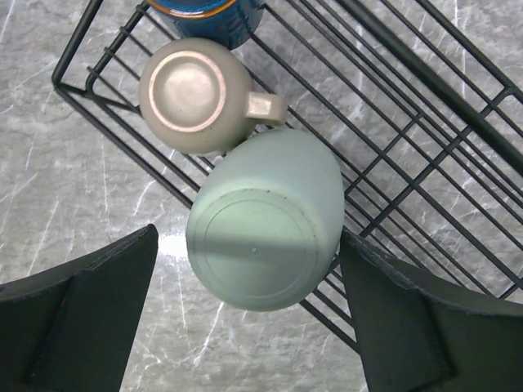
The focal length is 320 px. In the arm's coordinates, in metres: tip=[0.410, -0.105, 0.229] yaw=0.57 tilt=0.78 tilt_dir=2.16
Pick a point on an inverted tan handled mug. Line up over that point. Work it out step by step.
Inverted tan handled mug: at (196, 97)
Spot straight below the gripper: (247, 236)
Offset right in the picture ≈ -0.027 m
Offset up in the picture ≈ 0.067 m
Picture right, in the arm's axes = (cos(yaw), sin(yaw)) = (cos(0.57), sin(0.57)) = (0.842, 0.540)
Picture up, in the arm's axes = (-sin(yaw), cos(yaw)) = (-0.540, 0.842)
Move = offset right × picture right + offset up × picture up = -0.027 × (0.842, 0.540) + 0.067 × (-0.540, 0.842) = (-0.059, 0.042) m
Target = tip + move = (0.410, -0.105) + (-0.059, 0.042) = (0.351, -0.063) m
Distance to move = √((-0.059)² + 0.042²) = 0.072 m
Lined up already (within 0.02 m)? 0.072 ≥ 0.02, so no
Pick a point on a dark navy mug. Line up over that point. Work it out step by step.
Dark navy mug: at (209, 11)
Spot straight below the gripper: (247, 236)
Offset right in the picture ≈ -0.021 m
Offset up in the picture ≈ 0.107 m
Picture right, in the arm's axes = (cos(yaw), sin(yaw)) = (cos(0.57), sin(0.57)) = (0.842, 0.540)
Picture up, in the arm's axes = (-sin(yaw), cos(yaw)) = (-0.540, 0.842)
Move = offset right × picture right + offset up × picture up = -0.021 × (0.842, 0.540) + 0.107 × (-0.540, 0.842) = (-0.075, 0.079) m
Target = tip + move = (0.410, -0.105) + (-0.075, 0.079) = (0.335, -0.026) m
Distance to move = √((-0.075)² + 0.079²) = 0.109 m
Lined up already (within 0.02 m)? 0.109 ≥ 0.02, so no
